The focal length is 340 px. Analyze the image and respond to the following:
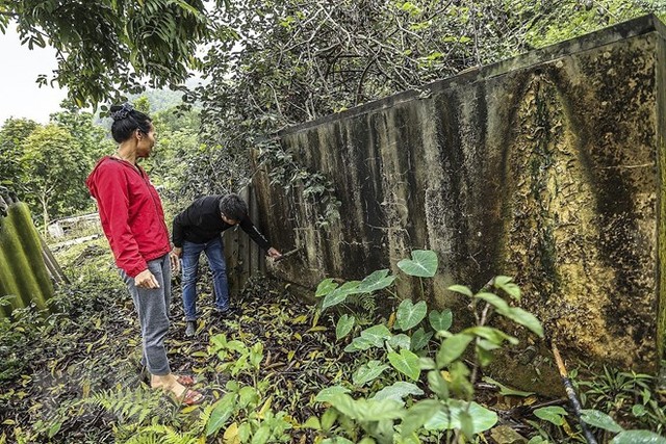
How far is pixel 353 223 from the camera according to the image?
2.81 meters

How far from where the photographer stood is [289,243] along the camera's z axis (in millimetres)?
3561

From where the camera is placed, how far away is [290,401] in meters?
2.25

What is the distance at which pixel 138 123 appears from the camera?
2.36m

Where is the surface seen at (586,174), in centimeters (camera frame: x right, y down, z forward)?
(116, -22, 158)

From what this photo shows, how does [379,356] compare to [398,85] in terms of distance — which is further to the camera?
[398,85]

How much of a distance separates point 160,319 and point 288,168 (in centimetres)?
163

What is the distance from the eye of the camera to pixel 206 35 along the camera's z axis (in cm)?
356

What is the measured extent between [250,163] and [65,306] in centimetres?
282

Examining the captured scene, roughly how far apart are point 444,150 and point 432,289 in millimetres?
928

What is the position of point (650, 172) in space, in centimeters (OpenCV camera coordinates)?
(131, -21, 142)

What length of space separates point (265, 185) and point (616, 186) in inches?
116

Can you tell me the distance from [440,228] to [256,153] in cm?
223

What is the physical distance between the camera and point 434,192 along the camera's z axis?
2160 mm

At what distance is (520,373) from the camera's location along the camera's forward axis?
194 cm

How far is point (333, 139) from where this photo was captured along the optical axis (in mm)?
2805

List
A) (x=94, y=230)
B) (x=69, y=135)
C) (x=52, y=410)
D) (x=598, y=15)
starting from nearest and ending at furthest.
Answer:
(x=52, y=410)
(x=598, y=15)
(x=94, y=230)
(x=69, y=135)

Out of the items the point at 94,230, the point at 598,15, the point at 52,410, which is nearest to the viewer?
the point at 52,410

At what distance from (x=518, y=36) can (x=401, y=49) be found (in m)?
1.25

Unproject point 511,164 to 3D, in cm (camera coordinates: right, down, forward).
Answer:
(93, -30, 179)

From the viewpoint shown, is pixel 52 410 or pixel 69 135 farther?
pixel 69 135

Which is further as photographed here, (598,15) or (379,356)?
(598,15)

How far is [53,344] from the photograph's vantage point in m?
3.46
